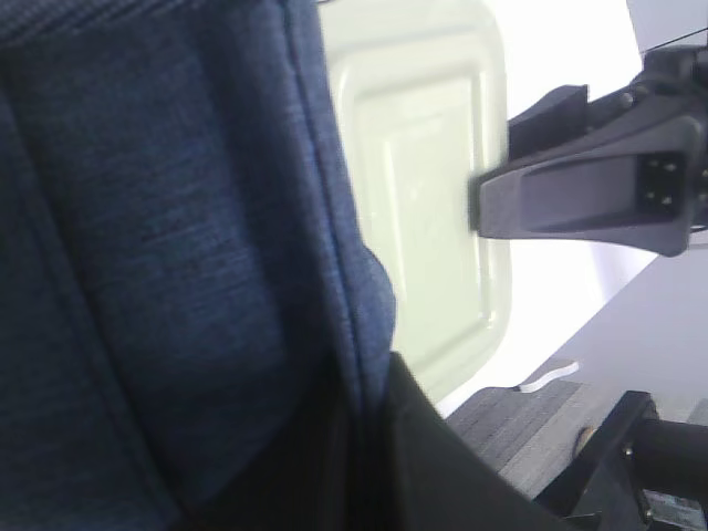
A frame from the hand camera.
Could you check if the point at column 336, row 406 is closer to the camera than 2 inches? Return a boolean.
False
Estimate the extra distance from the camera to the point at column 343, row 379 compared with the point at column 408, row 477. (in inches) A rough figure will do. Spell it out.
One inch.
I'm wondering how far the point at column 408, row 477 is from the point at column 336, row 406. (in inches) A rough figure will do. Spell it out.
One inch.
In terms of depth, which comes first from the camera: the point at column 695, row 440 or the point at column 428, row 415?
The point at column 428, row 415.
